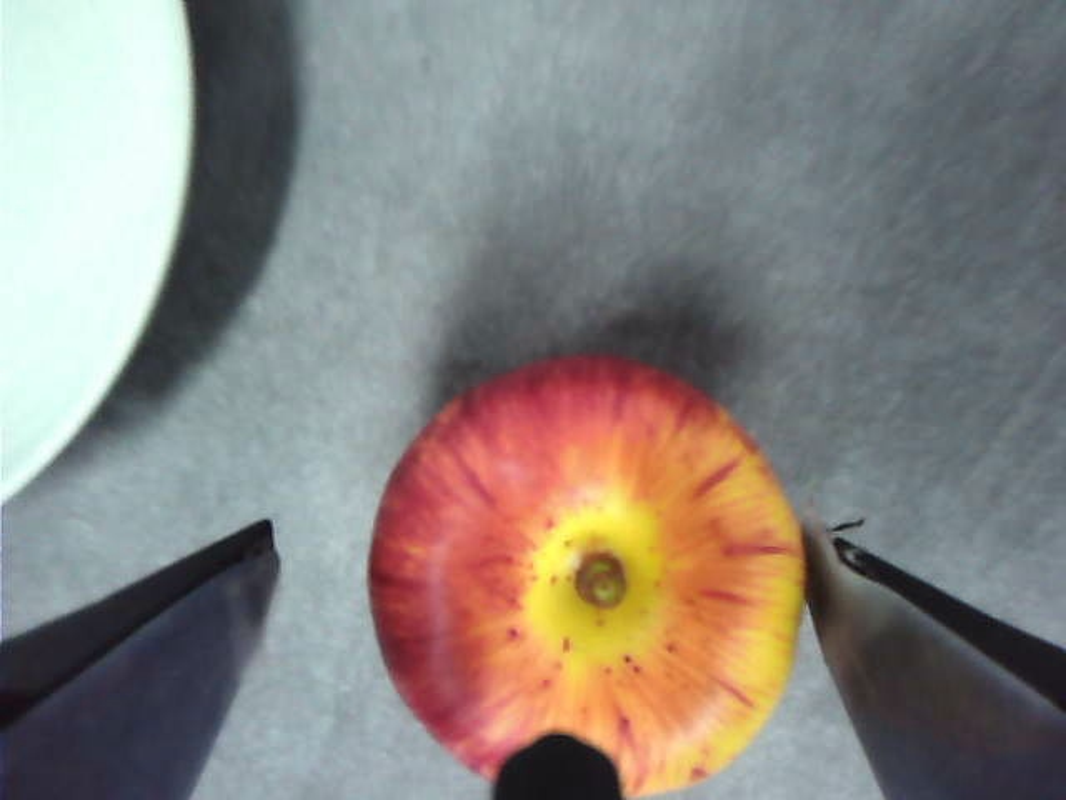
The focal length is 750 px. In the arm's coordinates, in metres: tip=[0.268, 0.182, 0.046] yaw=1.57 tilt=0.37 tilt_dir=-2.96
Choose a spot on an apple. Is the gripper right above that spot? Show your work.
Apple: pixel (592, 574)
Where the gripper would land: (545, 542)
Offset right in the picture ~ 0.008 m
Offset up in the picture ~ 0.001 m
Picture right, in the arm's axes = (cos(yaw), sin(yaw)) = (cos(1.57), sin(1.57)) = (0.001, 1.000)
Picture up, in the arm's axes = (-sin(yaw), cos(yaw)) = (-1.000, 0.001)
Move = offset right * picture right + offset up * picture up = 0.008 * (0.001, 1.000) + 0.001 * (-1.000, 0.001) = (-0.001, 0.008) m
New position = tip + move = (0.268, 0.182) + (-0.001, 0.008) = (0.267, 0.190) m
Distance to move = sqrt((-0.001)**2 + 0.008**2) = 0.008 m
Lined up (within 0.02 m)? 0.008 < 0.02, so yes
